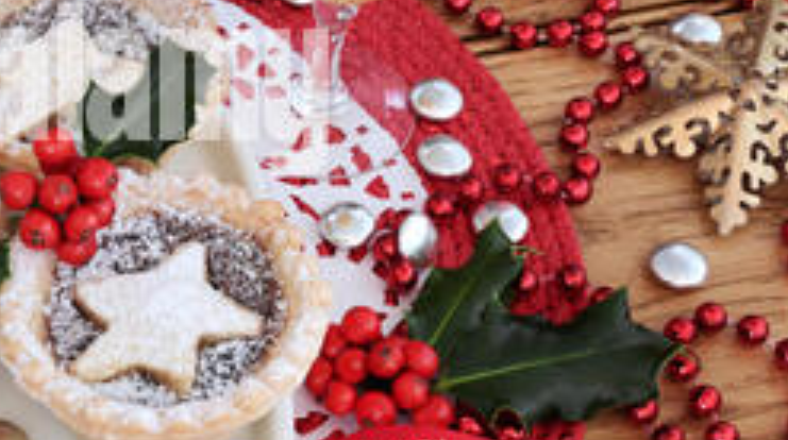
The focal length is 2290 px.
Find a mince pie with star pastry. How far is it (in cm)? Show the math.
Location: (167, 320)
Opposite edges: (14, 374), (317, 269)
Apparent size = sqrt((317 - 14)^2 + (374 - 269)^2) = 321 px
Actual size ≈ 7.2 cm
Depth = focal length * actual size / apparent size = 2290 * 7.2 / 321 = 51.4 cm
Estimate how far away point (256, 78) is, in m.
0.602
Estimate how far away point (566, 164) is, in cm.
58.4
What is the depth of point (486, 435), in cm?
52.9
